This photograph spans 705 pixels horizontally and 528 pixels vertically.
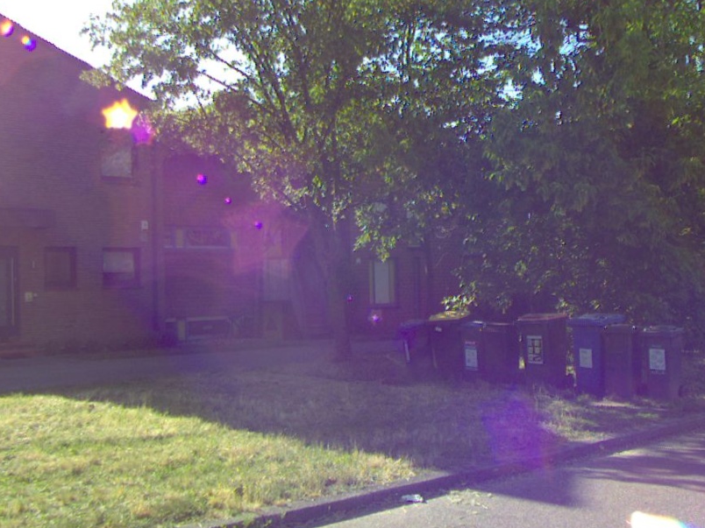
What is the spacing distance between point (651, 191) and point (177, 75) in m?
7.91

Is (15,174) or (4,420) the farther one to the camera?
(15,174)

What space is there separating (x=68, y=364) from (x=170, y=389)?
18.5 feet

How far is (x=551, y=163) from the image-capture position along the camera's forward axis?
10961mm

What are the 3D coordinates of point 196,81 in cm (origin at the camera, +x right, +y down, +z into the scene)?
(-274, -308, 1516)

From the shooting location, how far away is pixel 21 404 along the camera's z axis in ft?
37.2

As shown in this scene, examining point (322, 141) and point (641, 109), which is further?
point (322, 141)

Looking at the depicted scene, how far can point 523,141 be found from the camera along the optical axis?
31.2 ft

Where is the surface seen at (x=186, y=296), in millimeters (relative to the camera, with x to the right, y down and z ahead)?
(-5181, 973, 26892)

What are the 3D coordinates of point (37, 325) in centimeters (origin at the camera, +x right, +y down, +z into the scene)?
(-789, 147, 2144)

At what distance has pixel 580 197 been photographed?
963cm

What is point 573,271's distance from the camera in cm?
1494

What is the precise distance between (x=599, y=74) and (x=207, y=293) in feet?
62.5

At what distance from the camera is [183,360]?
1849 centimetres

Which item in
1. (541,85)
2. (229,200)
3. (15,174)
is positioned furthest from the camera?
(229,200)

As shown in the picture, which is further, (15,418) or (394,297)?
(394,297)

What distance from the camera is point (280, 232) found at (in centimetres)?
2977

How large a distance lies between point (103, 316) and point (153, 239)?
8.21 feet

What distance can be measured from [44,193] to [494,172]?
15003 millimetres

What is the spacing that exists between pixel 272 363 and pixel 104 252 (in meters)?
8.28

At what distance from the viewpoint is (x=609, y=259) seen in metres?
13.6

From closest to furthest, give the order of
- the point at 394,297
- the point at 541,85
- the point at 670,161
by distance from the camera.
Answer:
the point at 541,85
the point at 670,161
the point at 394,297

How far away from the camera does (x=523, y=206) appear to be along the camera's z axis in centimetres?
1116
